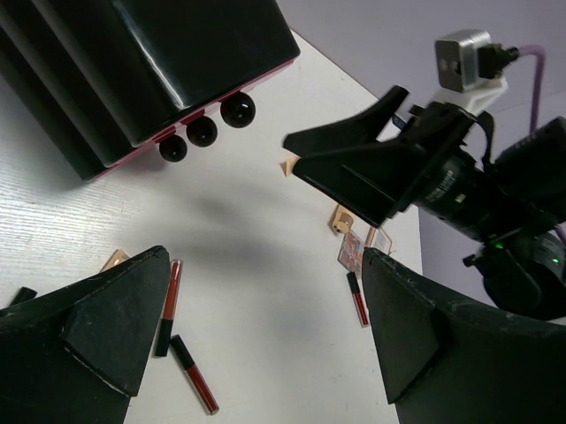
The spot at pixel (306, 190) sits 22.9 inches from the camera.
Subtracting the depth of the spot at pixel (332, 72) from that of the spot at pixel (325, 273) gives -4.4 inches.
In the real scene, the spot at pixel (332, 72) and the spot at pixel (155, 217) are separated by 19.2 inches, point to point.
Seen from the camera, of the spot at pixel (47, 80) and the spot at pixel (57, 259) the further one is the spot at pixel (57, 259).
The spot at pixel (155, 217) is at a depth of 15.4 inches.
